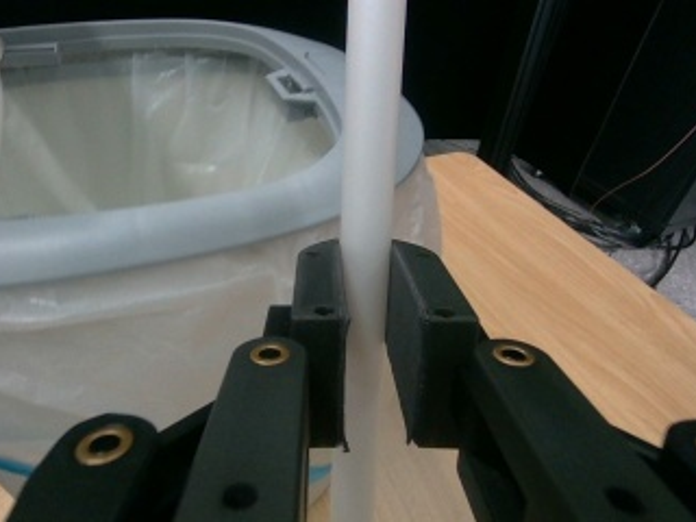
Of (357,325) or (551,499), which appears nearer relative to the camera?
(551,499)

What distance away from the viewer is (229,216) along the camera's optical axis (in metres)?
0.117

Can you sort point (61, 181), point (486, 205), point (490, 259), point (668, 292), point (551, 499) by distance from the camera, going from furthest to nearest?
point (668, 292) → point (486, 205) → point (490, 259) → point (61, 181) → point (551, 499)

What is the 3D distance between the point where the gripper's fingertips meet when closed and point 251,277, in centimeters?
2.8

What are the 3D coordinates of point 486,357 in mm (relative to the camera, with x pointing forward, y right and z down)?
(74, 21, 15)

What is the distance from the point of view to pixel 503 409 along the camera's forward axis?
0.064m

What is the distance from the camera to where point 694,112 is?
1.274 m

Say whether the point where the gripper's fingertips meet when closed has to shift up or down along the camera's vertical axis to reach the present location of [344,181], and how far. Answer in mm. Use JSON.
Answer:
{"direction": "up", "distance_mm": 23}

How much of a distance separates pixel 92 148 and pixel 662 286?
5.210 ft

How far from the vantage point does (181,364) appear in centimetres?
12.6

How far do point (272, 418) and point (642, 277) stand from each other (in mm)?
1649

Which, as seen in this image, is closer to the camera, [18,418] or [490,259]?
[18,418]

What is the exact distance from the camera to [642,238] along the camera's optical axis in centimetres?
155.5

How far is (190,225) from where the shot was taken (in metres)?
0.113

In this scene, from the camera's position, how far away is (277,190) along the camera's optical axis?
0.124m

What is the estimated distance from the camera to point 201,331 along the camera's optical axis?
12.3 cm

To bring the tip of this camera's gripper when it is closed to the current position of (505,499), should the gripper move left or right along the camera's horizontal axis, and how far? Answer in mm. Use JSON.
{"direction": "right", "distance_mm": 21}

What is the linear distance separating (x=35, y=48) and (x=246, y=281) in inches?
7.36

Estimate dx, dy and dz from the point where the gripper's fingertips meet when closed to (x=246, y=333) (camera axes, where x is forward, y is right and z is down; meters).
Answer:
(0.010, -0.028, 0.013)

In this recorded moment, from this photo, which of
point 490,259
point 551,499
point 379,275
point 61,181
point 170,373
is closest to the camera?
point 551,499

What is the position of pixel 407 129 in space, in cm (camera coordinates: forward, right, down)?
(16.6, 2.1, -4.6)

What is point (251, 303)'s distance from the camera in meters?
0.126

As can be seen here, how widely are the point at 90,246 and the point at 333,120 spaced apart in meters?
0.098

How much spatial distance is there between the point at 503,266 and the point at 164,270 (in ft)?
1.460

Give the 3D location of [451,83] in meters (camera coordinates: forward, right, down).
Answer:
(1.561, 0.334, -0.578)

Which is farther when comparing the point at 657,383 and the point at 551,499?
the point at 657,383

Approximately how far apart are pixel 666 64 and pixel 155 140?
4.751 ft
